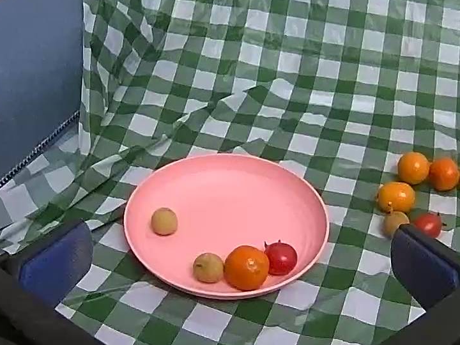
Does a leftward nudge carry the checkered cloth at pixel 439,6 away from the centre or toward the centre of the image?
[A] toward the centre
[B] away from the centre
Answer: A
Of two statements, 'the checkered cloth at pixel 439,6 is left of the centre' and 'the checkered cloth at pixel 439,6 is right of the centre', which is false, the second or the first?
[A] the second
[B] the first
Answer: B
